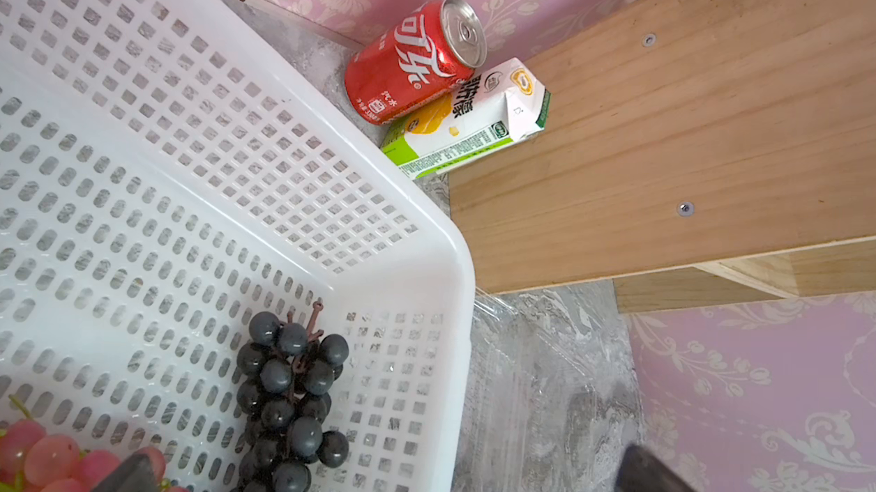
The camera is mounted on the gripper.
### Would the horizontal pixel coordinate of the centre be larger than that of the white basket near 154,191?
Yes.

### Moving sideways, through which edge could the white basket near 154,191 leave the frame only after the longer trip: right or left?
Right.

